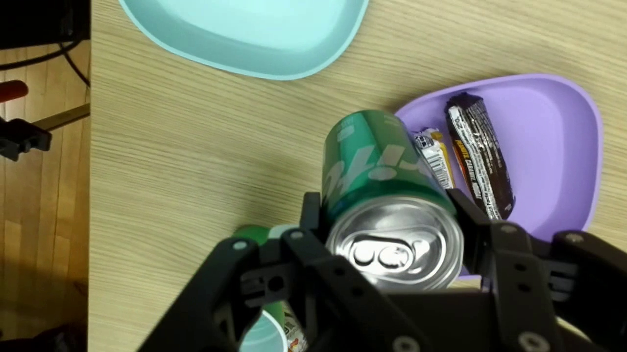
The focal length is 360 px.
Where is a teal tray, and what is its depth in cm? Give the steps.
Location: (254, 39)
Edge pixels: (151, 40), (351, 40)
Size in the image = 351 − 151 = 200 px
Real size ≈ 14.8 cm
Distance = focal length × real size ÷ size in the image = 360 × 14.8 ÷ 200 = 26.6 cm
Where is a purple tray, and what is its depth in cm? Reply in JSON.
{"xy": [546, 127], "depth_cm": 30.9}
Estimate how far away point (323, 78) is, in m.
0.303
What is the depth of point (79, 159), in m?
1.165
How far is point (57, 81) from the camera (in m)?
1.060
